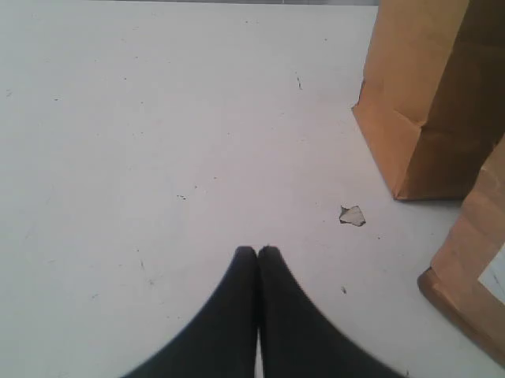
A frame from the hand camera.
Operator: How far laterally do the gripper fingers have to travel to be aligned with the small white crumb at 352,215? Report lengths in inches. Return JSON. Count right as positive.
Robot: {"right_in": 3.1}
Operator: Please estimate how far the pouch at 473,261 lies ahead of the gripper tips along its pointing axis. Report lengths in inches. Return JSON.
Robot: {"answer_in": 3.4}
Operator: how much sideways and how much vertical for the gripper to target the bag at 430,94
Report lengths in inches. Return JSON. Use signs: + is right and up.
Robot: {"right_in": 4.4, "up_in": 1.2}
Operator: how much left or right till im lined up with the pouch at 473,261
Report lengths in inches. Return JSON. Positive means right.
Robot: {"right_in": 4.8}
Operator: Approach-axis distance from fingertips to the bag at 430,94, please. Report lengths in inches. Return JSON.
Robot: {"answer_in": 5.9}
